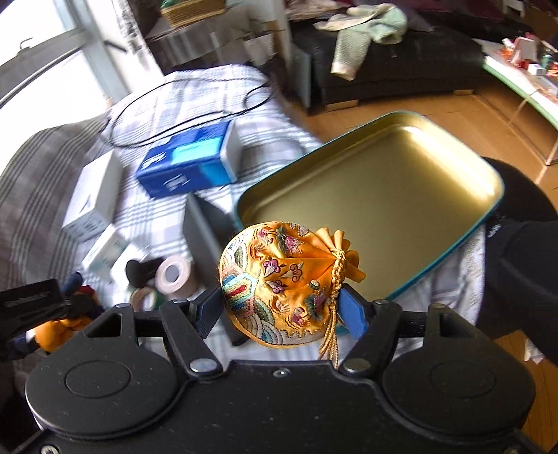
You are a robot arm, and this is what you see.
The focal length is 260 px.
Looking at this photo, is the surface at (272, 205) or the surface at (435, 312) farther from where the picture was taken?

The surface at (272, 205)

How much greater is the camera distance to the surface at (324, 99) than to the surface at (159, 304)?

~76.9 centimetres

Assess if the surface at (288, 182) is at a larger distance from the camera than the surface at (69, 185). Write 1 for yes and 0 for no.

0

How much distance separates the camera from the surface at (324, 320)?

~11.7 centimetres

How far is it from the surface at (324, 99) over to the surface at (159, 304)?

~106.1 centimetres

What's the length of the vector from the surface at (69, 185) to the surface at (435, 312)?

~61.8 centimetres

